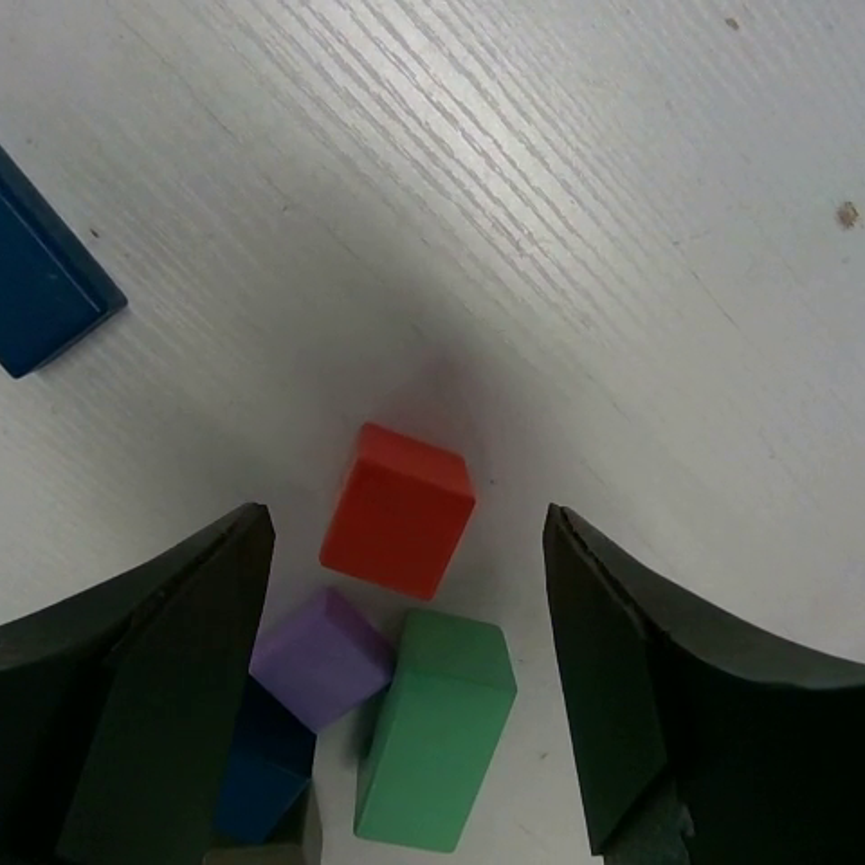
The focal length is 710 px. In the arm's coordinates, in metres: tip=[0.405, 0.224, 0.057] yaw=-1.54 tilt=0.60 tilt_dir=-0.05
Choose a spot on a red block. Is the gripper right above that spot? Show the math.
Red block: at (397, 510)
Spot straight below the gripper: (405, 496)
Offset right in the picture: about -0.002 m
Offset up in the picture: about -0.003 m
Picture right, in the arm's axes = (cos(yaw), sin(yaw)) = (cos(-1.54), sin(-1.54)) = (0.031, -1.000)
Picture up, in the arm's axes = (-sin(yaw), cos(yaw)) = (1.000, 0.031)
Move = offset right * picture right + offset up * picture up = -0.002 * (0.031, -1.000) + (-0.003) * (1.000, 0.031) = (-0.003, 0.002) m
Goal = tip + move = (0.405, 0.224) + (-0.003, 0.002) = (0.402, 0.226) m
Distance to move = sqrt((-0.003)^2 + 0.002^2) = 0.004 m
Lined up (within 0.02 m)? 0.004 < 0.02, so yes
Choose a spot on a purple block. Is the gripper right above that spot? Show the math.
Purple block: at (323, 658)
Spot straight below the gripper: (405, 496)
Offset right in the picture: about -0.023 m
Offset up in the picture: about -0.053 m
Picture right, in the arm's axes = (cos(yaw), sin(yaw)) = (cos(-1.54), sin(-1.54)) = (0.031, -1.000)
Picture up, in the arm's axes = (-sin(yaw), cos(yaw)) = (1.000, 0.031)
Move = offset right * picture right + offset up * picture up = -0.023 * (0.031, -1.000) + (-0.053) * (1.000, 0.031) = (-0.054, 0.021) m
Goal = tip + move = (0.405, 0.224) + (-0.054, 0.021) = (0.351, 0.245) m
Distance to move = sqrt((-0.054)^2 + 0.021^2) = 0.058 m
Lined up (within 0.02 m)? 0.058 >= 0.02, so no
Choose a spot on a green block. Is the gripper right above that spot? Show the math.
Green block: at (437, 727)
Spot straight below the gripper: (405, 496)
Offset right in the picture: about 0.008 m
Offset up in the picture: about -0.065 m
Picture right, in the arm's axes = (cos(yaw), sin(yaw)) = (cos(-1.54), sin(-1.54)) = (0.031, -1.000)
Picture up, in the arm's axes = (-sin(yaw), cos(yaw)) = (1.000, 0.031)
Move = offset right * picture right + offset up * picture up = 0.008 * (0.031, -1.000) + (-0.065) * (1.000, 0.031) = (-0.065, -0.010) m
Goal = tip + move = (0.405, 0.224) + (-0.065, -0.010) = (0.340, 0.214) m
Distance to move = sqrt((-0.065)^2 + (-0.010)^2) = 0.066 m
Lined up (within 0.02 m)? 0.066 >= 0.02, so no
